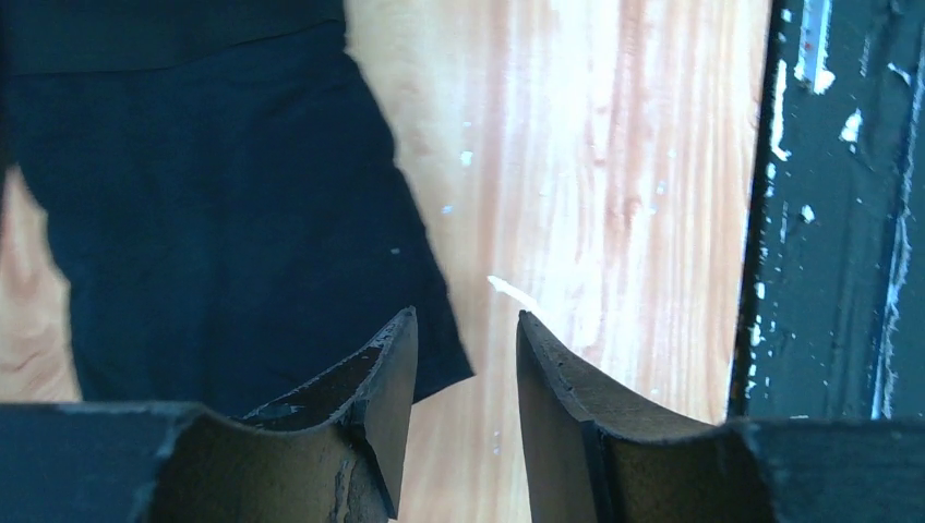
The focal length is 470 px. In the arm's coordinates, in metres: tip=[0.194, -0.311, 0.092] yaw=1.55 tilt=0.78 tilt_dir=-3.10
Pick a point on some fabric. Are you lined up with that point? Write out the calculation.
Fabric: pixel (216, 184)
Going straight down, the gripper lands at: (475, 282)
Gap right in the image: about -0.122 m
Gap up in the image: about 0.044 m
Image right, in the arm's axes = (cos(yaw), sin(yaw)) = (cos(1.55), sin(1.55)) = (0.021, 1.000)
Image up, in the arm's axes = (-sin(yaw), cos(yaw)) = (-1.000, 0.021)
Move = gap right * image right + gap up * image up = -0.122 * (0.021, 1.000) + 0.044 * (-1.000, 0.021) = (-0.047, -0.121) m
New position = tip + move = (0.194, -0.311) + (-0.047, -0.121) = (0.147, -0.432) m
Distance to move = sqrt((-0.047)^2 + (-0.121)^2) = 0.130 m
Lined up (within 0.02 m)? 0.130 >= 0.02, so no
